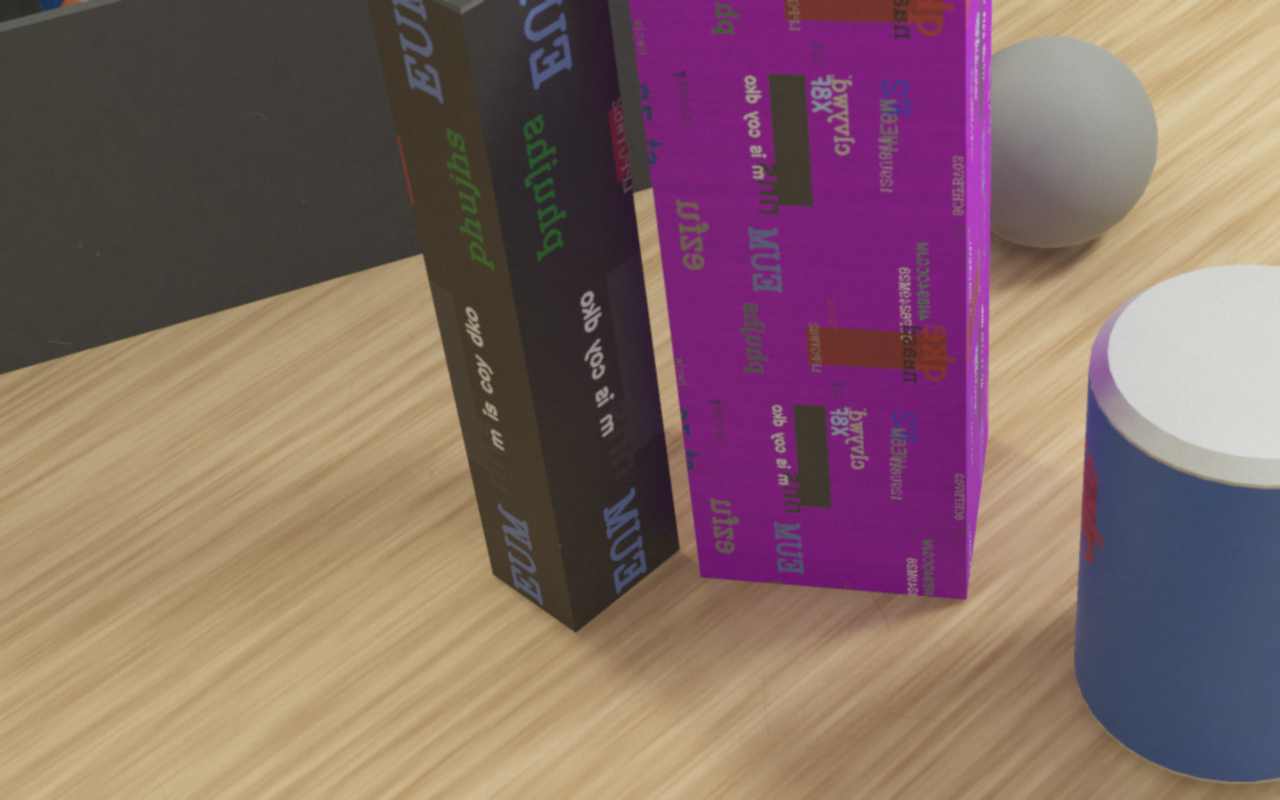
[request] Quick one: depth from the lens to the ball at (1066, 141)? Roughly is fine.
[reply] 63 cm.
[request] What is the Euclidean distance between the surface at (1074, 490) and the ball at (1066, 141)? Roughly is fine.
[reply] 11 cm.
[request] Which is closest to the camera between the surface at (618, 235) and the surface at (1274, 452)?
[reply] The surface at (1274, 452).
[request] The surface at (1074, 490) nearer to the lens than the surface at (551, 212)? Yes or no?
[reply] No.
